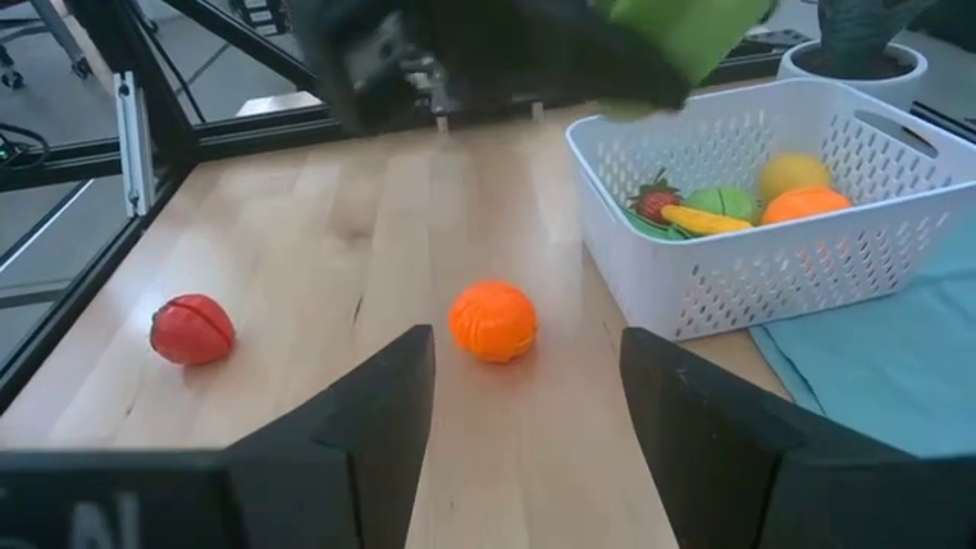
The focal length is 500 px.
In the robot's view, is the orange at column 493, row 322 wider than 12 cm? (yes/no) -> no
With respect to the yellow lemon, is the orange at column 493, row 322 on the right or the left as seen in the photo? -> left
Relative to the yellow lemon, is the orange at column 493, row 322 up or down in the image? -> down
